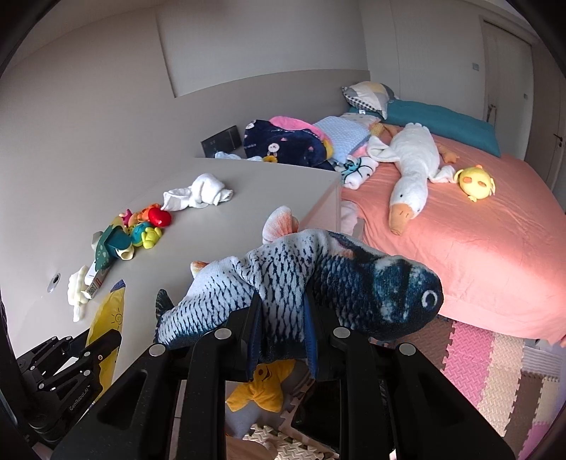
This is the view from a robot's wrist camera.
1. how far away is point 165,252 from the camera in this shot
Depth: 0.315 metres.
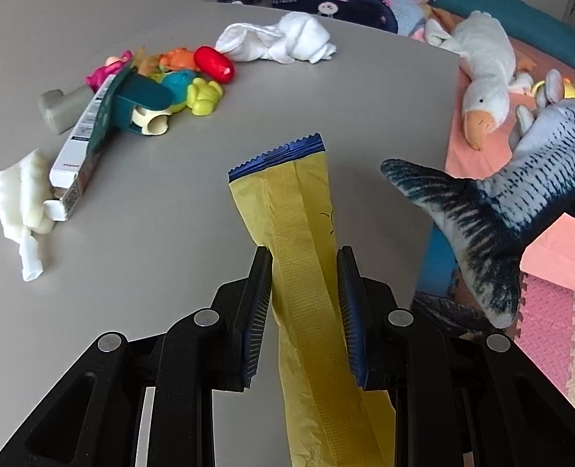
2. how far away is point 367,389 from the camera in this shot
Depth: 0.071 metres.
